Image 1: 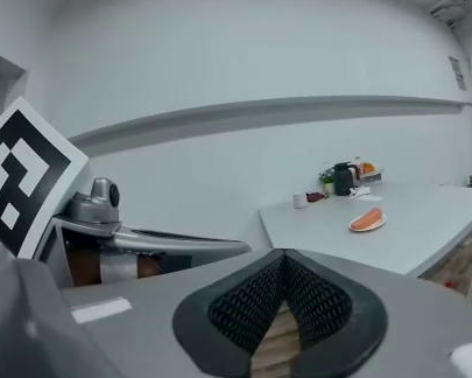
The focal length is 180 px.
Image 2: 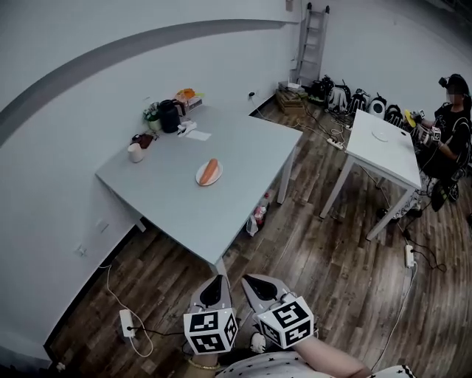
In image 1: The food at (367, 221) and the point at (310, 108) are 99 cm apart.
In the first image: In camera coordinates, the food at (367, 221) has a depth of 53 cm.
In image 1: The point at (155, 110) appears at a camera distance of 110 cm.
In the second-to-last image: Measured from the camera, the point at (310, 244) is 58 cm away.
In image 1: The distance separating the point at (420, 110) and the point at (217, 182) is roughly 219 cm.
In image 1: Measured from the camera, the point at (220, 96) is 106 cm away.
